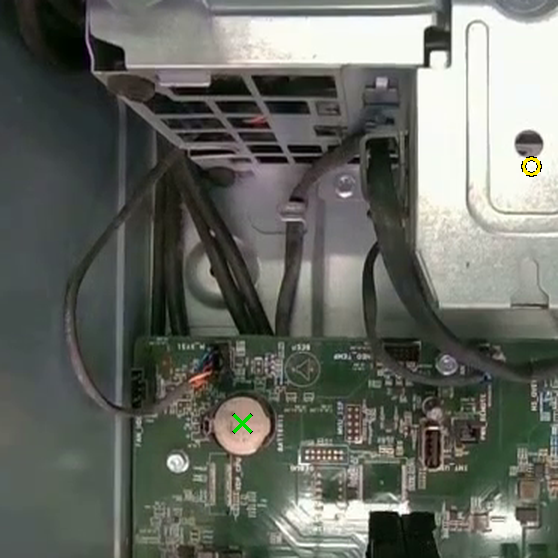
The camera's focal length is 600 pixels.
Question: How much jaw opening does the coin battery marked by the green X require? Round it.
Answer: 0.02 meters

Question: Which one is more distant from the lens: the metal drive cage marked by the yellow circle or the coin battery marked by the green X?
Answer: the coin battery

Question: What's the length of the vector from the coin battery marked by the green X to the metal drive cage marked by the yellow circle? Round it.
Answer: 0.13 meters

